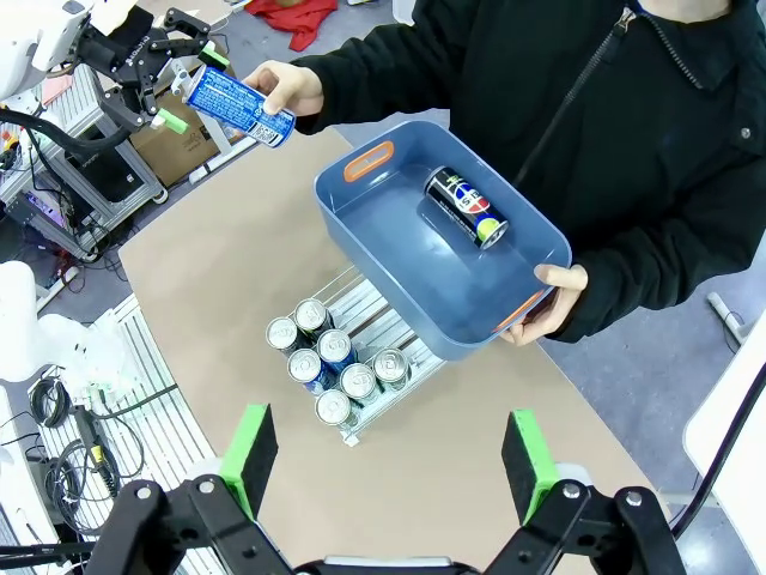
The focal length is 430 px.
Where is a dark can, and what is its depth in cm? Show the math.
Pixel: (448, 188)
Edge pixels: (432, 174), (498, 238)
Span in the image = sqrt((498 - 432)^2 + (238 - 174)^2) = 92 px
Actual span ≈ 11.8 cm
Depth = focal length * actual span / span in the image = 430 * 11.8 / 92 = 55.2 cm
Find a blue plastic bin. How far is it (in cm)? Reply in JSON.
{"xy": [459, 294], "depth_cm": 53.6}
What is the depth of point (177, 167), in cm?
196.6
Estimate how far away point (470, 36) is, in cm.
55.0
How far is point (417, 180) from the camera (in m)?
0.597
